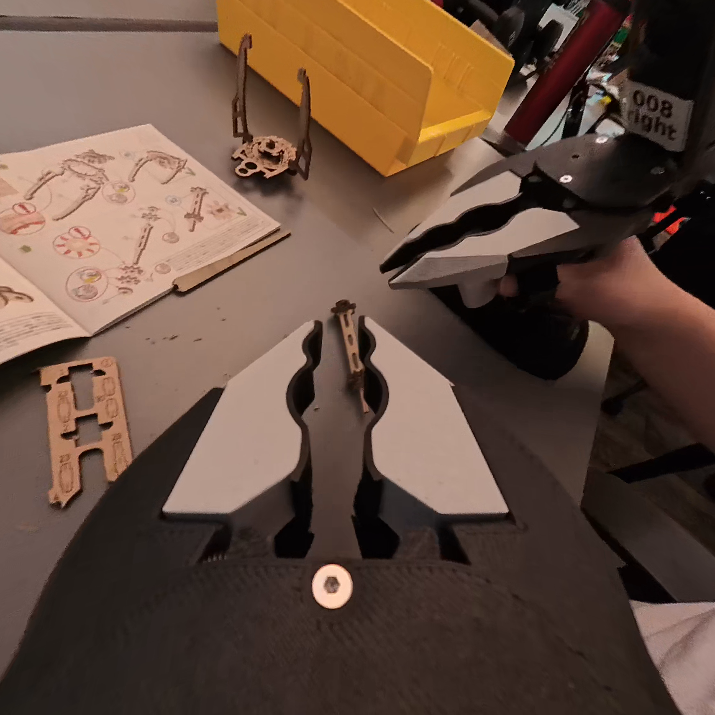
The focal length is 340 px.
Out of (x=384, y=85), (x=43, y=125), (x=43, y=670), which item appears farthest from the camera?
(x=384, y=85)

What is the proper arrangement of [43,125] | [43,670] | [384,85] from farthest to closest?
1. [384,85]
2. [43,125]
3. [43,670]

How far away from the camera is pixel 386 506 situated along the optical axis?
7.3cm

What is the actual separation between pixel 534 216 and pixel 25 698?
0.241 metres

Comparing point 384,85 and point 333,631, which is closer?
point 333,631

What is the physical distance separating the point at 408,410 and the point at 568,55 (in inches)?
31.01

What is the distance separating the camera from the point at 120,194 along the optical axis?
0.726ft

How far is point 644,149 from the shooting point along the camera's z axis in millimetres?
196

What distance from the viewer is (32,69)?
25.1cm

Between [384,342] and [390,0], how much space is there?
21.54 inches

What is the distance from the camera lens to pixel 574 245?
0.178 metres

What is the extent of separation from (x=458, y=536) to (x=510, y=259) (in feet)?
0.526

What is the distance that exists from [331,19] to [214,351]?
0.318m

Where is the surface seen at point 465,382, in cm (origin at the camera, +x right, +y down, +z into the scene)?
(7.9, 1.8, 25.3)

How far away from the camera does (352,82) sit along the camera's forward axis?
31.6 centimetres

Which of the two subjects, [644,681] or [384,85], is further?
[384,85]

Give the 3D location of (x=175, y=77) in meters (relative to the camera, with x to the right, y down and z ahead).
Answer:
(-0.178, -0.273, 0.316)

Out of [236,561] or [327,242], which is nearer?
[236,561]

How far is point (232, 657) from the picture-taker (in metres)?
0.043

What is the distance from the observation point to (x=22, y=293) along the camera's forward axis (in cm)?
16.1

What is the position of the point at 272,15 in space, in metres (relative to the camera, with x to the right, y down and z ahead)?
(-0.084, -0.336, 0.322)

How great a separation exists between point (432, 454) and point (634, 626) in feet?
0.126

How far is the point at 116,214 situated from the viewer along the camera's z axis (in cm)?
21.2
